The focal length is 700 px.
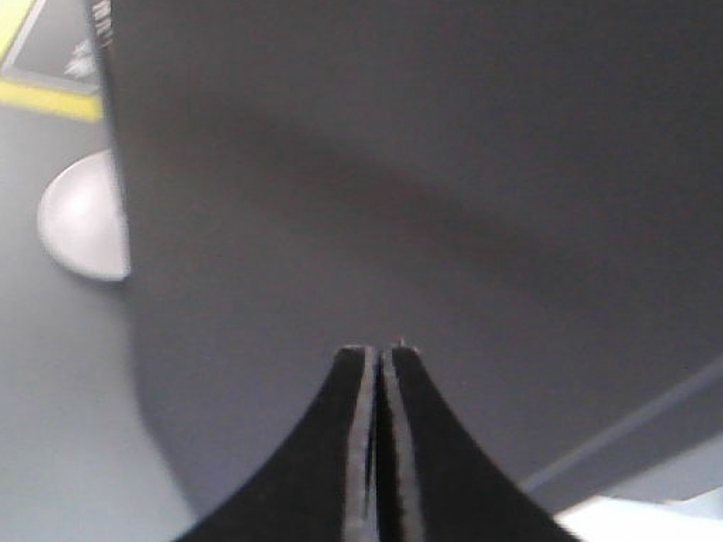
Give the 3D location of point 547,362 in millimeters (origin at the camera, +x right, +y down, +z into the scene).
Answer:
(76, 37, 286)

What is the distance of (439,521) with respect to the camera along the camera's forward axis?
7.0cm

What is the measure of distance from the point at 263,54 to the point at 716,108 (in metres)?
0.232

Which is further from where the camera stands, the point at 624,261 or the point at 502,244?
the point at 502,244

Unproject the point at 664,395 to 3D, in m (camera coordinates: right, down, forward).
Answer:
(0.102, 0.042, 0.238)

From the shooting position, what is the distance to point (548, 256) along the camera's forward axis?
0.260m

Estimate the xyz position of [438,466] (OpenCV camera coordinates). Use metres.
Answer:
(0.009, 0.022, 0.081)

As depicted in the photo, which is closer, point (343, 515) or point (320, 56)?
point (343, 515)

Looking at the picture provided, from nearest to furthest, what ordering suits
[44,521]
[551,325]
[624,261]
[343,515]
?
[343,515], [624,261], [551,325], [44,521]

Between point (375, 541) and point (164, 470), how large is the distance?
109.4cm

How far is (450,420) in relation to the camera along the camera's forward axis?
3.61 inches

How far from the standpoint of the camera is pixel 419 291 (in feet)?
1.116

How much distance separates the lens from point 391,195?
12.61 inches

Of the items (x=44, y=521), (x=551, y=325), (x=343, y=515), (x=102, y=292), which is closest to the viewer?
(x=343, y=515)

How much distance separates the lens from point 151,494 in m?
1.094

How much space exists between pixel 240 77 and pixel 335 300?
0.138 m

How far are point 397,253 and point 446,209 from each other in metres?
0.051

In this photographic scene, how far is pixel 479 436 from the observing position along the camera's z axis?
1.104 feet

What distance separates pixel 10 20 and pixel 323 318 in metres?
1.392

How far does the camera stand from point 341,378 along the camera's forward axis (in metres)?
0.103

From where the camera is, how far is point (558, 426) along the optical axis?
11.75 inches

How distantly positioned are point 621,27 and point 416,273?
16.3 centimetres

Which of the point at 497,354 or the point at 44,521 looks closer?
the point at 497,354
